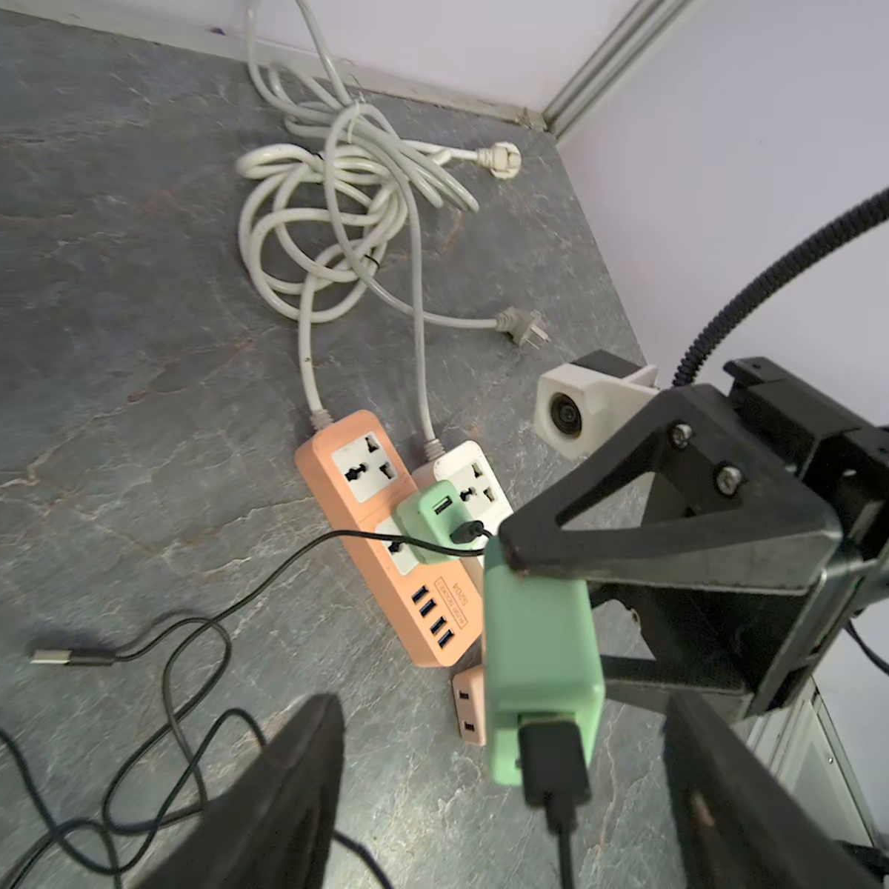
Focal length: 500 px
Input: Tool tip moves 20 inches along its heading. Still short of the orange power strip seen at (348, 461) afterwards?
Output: No
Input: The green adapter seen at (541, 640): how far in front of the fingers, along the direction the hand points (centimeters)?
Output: About 1.6 centimeters.
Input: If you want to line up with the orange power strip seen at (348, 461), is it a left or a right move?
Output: Left, no doubt.
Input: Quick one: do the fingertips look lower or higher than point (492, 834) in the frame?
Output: In the frame, the fingertips appear higher than point (492, 834).
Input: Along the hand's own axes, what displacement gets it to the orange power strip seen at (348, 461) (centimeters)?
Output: The gripper should go 9.0 centimeters to the left, 6.2 centimeters down and 20.6 centimeters forward.
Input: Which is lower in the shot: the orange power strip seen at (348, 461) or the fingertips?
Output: The fingertips are lower in the shot.
